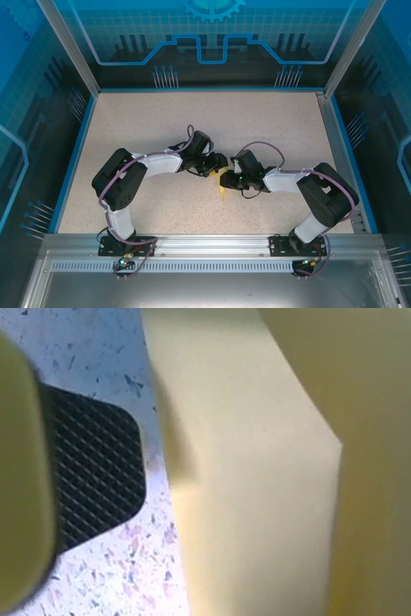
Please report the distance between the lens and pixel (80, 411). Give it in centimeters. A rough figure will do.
Around 8 centimeters.
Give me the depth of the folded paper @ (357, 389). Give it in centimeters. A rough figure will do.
Around 8 centimeters.
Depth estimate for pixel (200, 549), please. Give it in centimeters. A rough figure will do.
Around 10 centimeters.
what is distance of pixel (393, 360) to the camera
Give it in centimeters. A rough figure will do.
Around 8 centimeters.
